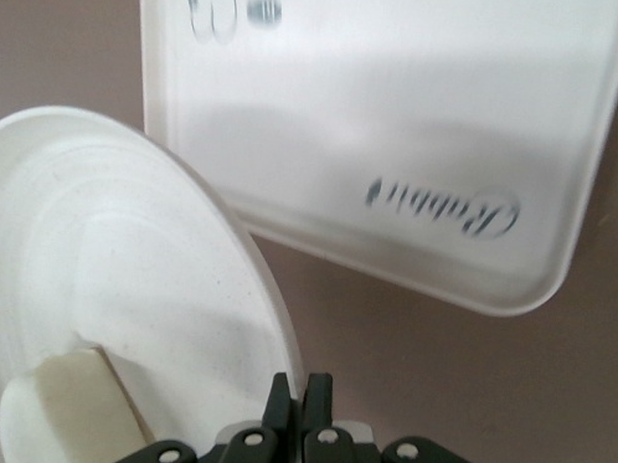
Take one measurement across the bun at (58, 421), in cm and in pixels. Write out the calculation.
Physical size ≈ 5.7 cm
Edges: (2, 451), (121, 388)
Apparent size = √((121 - 2)² + (451 - 388)²) = 135 px
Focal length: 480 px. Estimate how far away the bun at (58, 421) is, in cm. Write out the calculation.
Distance = focal length × physical size / apparent size = 480 × 5.7 / 135 = 20.3 cm
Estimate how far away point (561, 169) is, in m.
0.229
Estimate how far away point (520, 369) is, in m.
0.268
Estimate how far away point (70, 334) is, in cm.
22.0
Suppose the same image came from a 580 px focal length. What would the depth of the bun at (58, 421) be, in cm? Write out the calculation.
Distance = focal length × physical size / apparent size = 580 × 5.7 / 135 = 24.5 cm
